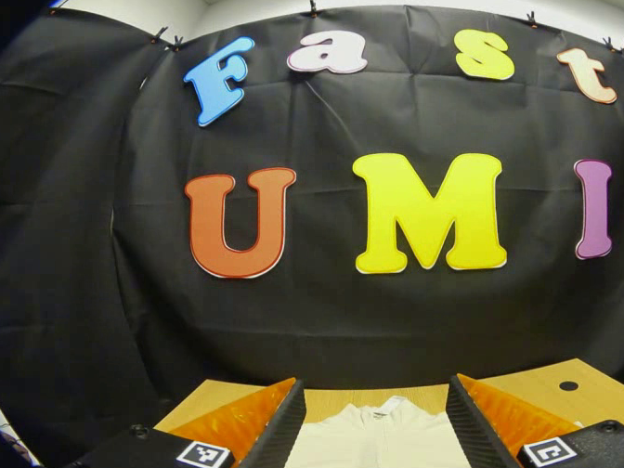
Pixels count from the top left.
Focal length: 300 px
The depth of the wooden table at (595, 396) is 319 millimeters.
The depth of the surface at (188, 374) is 749 millimeters.
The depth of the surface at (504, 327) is 558 millimeters.
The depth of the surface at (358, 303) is 627 millimeters.
